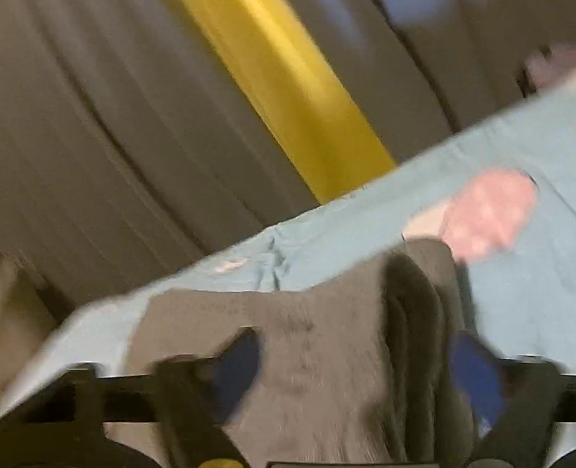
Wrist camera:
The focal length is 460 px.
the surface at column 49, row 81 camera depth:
1308 mm.
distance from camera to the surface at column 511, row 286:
296 mm.
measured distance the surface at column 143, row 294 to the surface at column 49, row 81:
929 mm.
